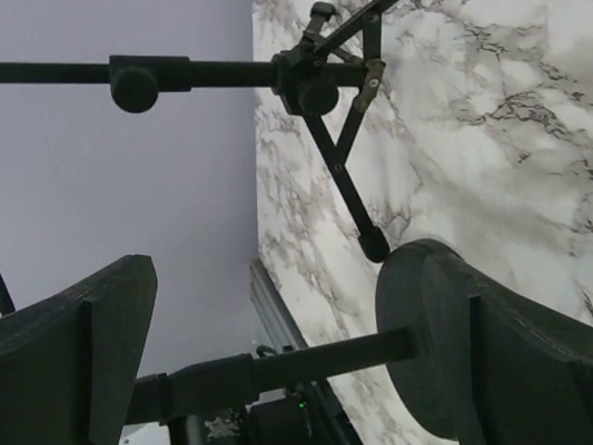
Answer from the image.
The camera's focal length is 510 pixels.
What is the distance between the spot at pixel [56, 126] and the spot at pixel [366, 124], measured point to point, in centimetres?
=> 45
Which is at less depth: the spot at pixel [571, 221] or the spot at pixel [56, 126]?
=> spot at pixel [571, 221]
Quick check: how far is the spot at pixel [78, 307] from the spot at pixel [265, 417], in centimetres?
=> 47
